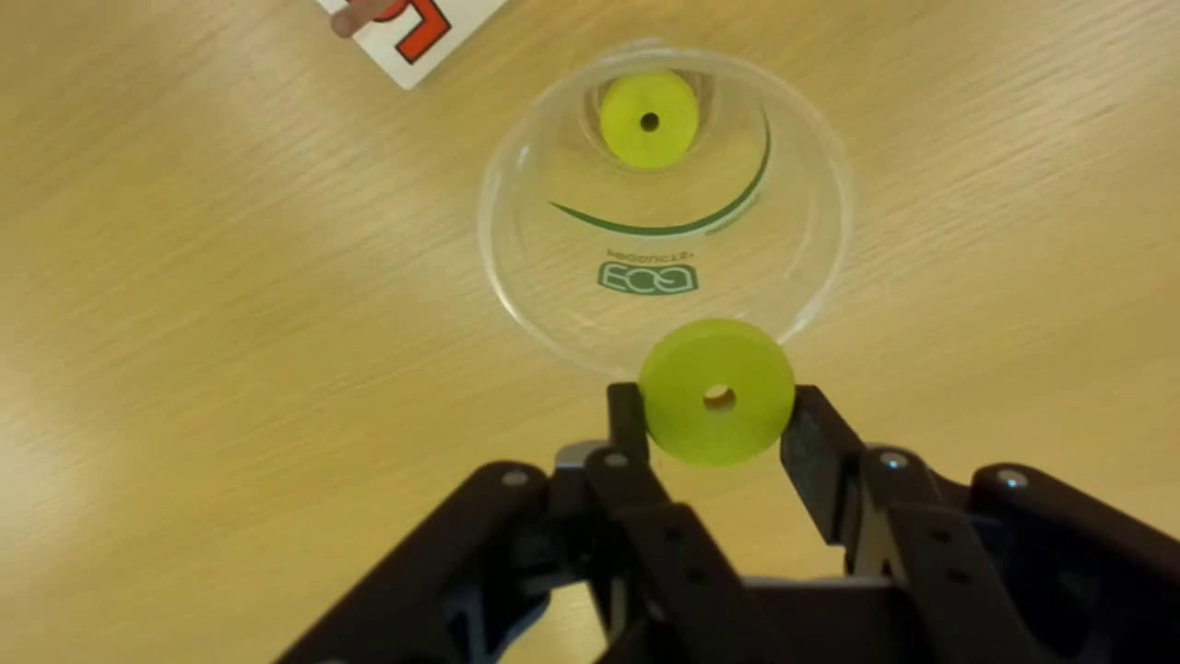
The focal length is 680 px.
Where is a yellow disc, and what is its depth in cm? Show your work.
Position in the image: (649, 113)
Edges: (600, 128), (698, 114)
Size in the image = √((698 - 600)² + (128 - 114)²) = 99 px
True size ≈ 3.7 cm
Distance = focal length × true size / size in the image = 680 × 3.7 / 99 = 25.4 cm
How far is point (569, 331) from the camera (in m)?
0.329
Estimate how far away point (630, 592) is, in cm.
9.8
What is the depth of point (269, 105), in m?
0.262
